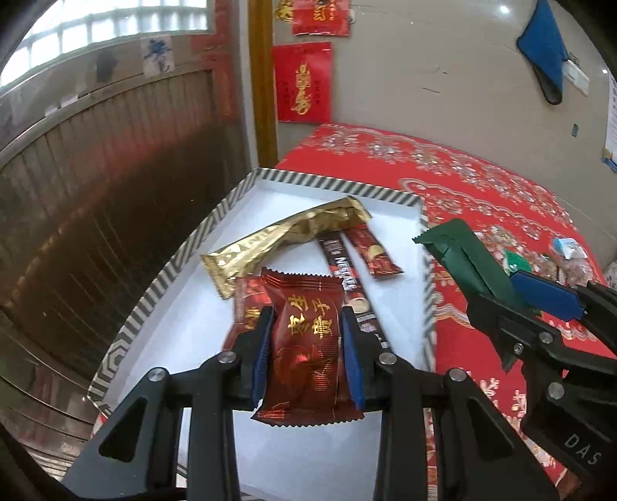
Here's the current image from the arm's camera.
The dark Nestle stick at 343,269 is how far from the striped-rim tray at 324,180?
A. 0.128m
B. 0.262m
A.
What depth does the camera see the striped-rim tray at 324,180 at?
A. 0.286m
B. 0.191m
A.
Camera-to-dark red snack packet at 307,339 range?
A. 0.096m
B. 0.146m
A.
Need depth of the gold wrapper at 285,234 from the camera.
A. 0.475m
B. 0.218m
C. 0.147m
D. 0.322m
B.
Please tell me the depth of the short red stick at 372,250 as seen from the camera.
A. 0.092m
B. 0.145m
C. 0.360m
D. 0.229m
D.
